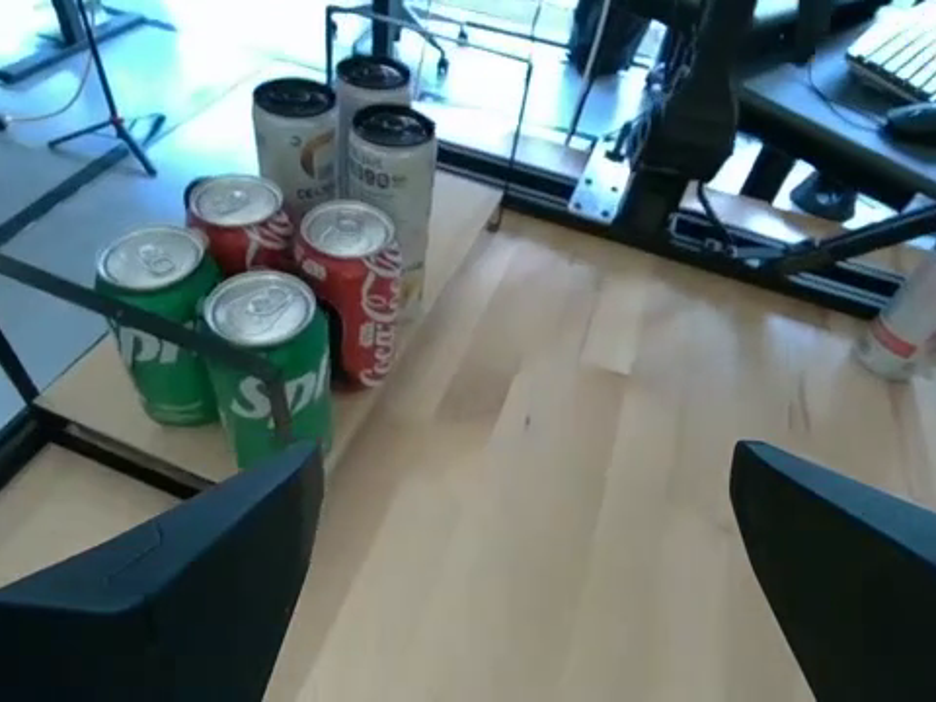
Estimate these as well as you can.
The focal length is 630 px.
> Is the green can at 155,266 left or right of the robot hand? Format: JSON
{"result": "left"}
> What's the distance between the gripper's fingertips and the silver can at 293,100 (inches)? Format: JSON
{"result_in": 14.4}
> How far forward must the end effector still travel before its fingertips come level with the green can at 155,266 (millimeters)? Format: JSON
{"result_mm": 231}
